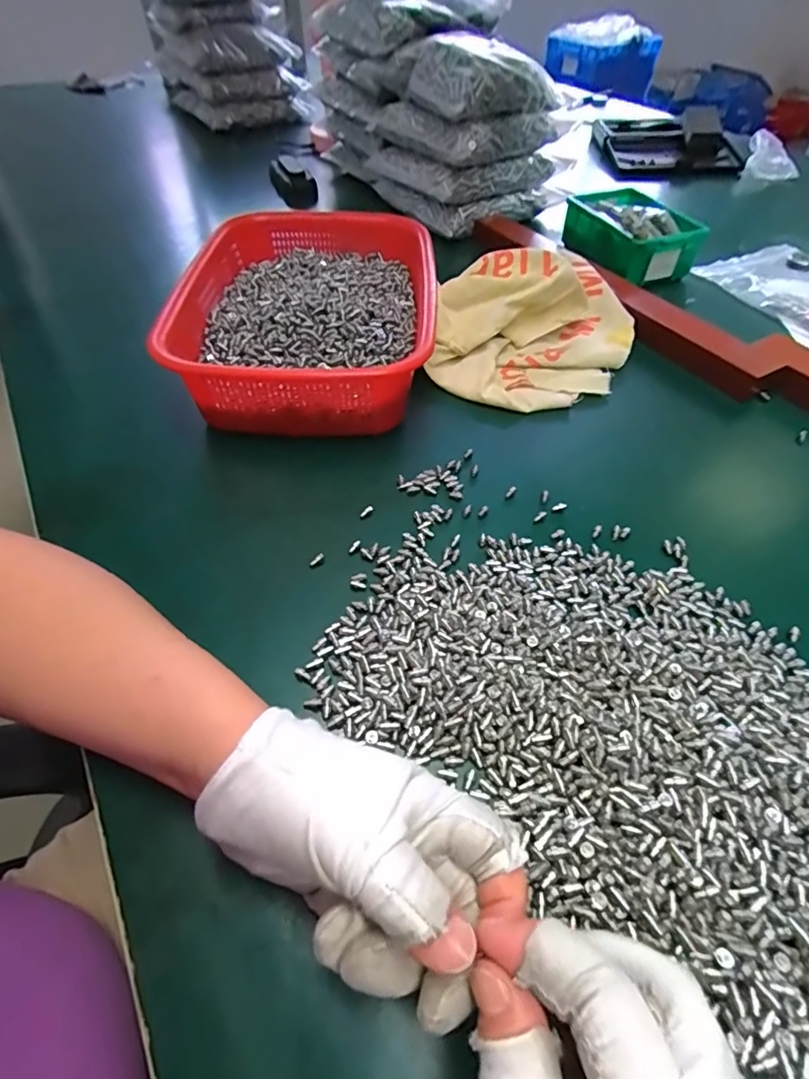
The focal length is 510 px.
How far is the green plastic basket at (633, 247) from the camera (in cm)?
59.8
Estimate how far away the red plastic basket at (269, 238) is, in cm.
45.5
